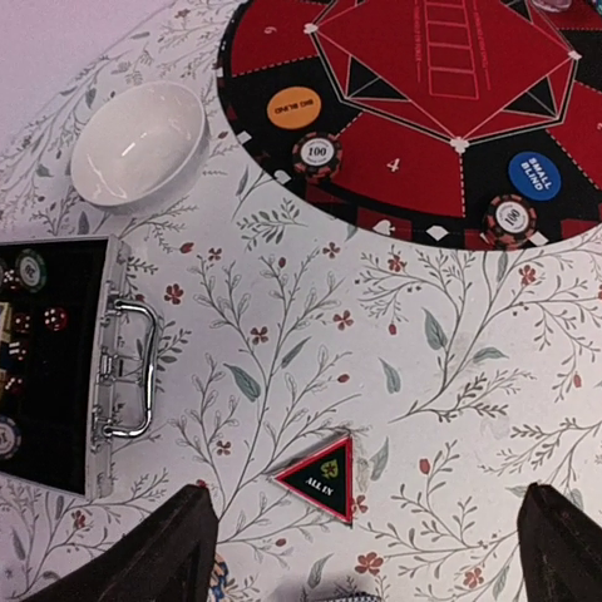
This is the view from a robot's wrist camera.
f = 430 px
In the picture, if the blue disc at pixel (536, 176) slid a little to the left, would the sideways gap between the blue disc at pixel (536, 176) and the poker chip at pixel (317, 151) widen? no
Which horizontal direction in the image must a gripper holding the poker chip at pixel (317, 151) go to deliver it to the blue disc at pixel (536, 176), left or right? right
